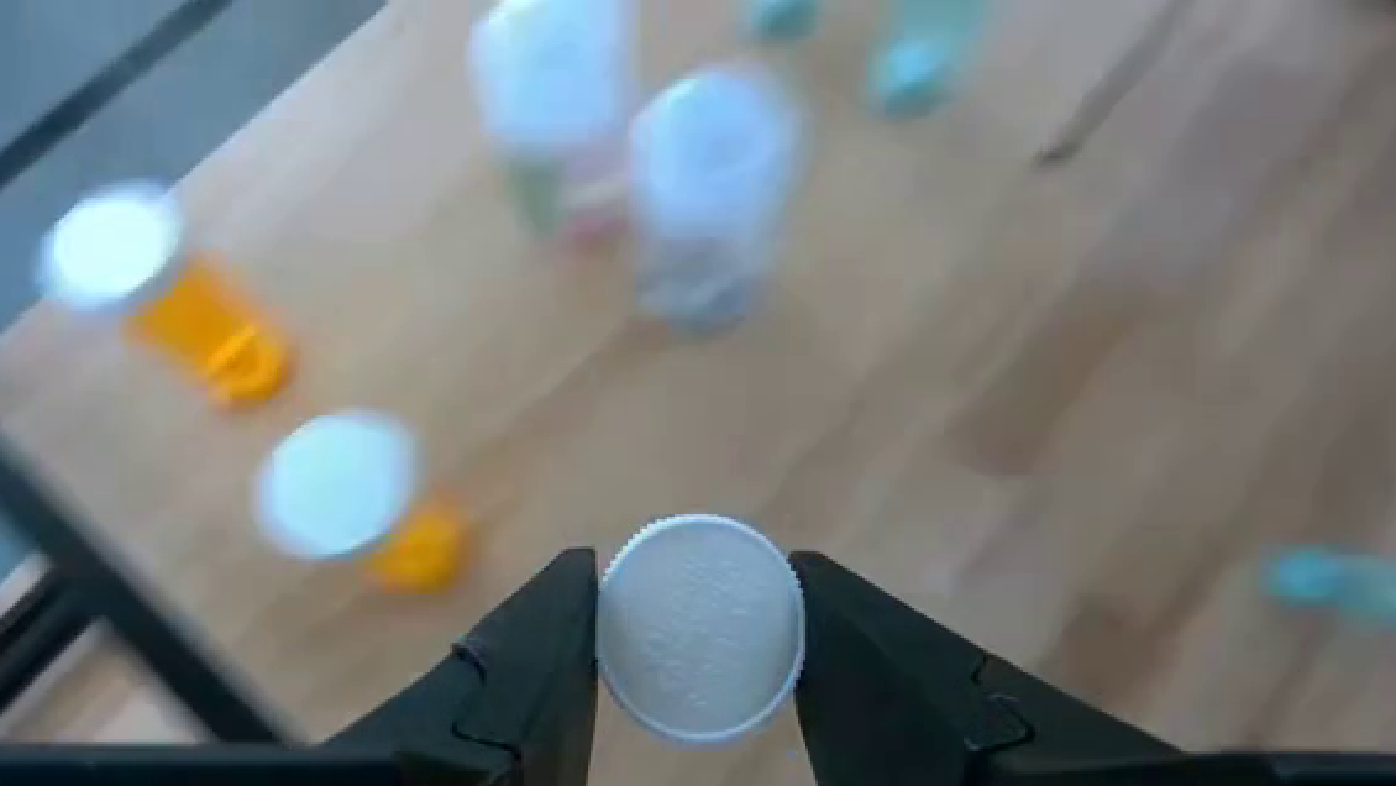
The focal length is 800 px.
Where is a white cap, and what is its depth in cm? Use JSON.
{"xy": [698, 626], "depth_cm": 9.4}
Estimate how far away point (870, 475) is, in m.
0.354
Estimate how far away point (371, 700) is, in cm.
18.9
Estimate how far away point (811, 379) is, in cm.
21.2
